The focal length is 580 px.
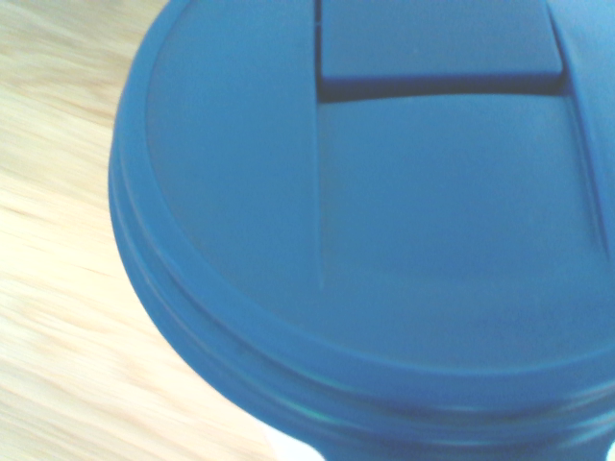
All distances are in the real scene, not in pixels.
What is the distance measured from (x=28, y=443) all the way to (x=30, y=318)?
65mm

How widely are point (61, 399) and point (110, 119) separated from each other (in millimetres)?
161

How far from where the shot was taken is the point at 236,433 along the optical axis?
31.2 cm

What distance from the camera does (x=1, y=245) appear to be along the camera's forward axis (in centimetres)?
33.0

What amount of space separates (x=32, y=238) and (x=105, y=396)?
9.8 centimetres

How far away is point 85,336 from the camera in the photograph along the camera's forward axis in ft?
1.053

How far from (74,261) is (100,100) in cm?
9.9

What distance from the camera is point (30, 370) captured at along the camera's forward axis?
31.5 centimetres

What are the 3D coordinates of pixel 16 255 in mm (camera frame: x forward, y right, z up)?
(329, -163, -17)

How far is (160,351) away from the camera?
0.321 m

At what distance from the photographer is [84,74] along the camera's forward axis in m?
0.358

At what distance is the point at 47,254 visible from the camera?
0.330 meters

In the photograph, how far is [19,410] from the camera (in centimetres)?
31.0

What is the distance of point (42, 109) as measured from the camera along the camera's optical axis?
1.152ft

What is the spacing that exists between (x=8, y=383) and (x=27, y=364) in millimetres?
13

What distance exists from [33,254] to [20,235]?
13 mm

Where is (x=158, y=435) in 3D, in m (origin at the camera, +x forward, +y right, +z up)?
(0.309, -0.079, -0.111)

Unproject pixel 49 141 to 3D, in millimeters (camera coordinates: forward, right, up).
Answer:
(346, -153, 49)
